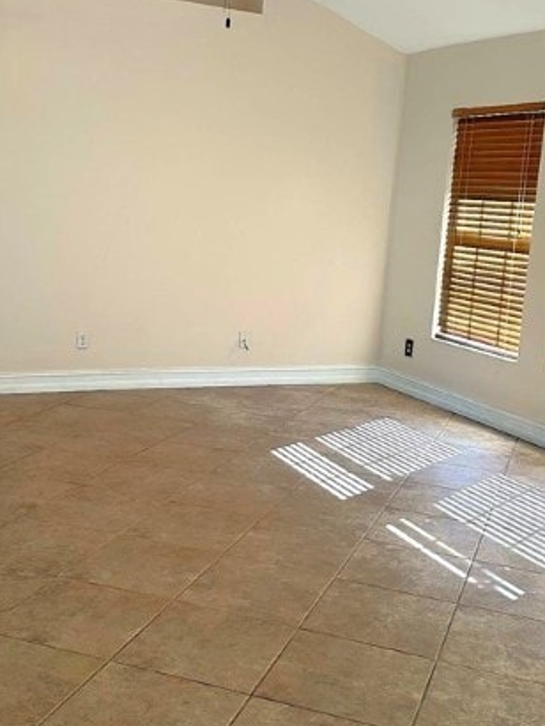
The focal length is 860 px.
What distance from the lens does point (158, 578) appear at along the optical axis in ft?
10.8

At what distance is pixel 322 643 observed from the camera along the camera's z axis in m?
2.90

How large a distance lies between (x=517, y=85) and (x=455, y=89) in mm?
631

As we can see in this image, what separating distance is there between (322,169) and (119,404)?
2.32 m

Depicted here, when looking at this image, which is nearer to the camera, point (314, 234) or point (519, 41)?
point (519, 41)

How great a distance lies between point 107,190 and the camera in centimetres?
578

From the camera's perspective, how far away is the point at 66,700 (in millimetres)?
2497

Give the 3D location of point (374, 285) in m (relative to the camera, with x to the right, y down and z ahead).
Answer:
(0.80, -0.61, 6.73)

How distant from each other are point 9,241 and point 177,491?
2339 mm

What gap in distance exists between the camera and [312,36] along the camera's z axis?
6.17 m

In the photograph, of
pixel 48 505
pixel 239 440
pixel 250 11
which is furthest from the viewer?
pixel 250 11

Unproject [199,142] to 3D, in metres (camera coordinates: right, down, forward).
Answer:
(-0.51, -1.55, 5.99)

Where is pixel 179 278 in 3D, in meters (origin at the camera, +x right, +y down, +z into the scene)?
(-0.66, -0.60, 6.11)

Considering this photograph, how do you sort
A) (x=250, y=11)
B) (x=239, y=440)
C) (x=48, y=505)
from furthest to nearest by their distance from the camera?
(x=250, y=11), (x=239, y=440), (x=48, y=505)

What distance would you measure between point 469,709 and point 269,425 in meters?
3.00

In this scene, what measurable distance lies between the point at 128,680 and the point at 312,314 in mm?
4257

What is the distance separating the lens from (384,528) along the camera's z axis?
12.9 ft

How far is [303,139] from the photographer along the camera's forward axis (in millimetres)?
6286

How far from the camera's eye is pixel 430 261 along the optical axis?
6.29 m

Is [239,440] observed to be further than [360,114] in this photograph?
No

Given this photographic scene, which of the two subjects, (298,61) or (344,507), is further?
(298,61)

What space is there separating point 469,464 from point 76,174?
314cm

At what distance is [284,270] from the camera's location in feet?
21.0
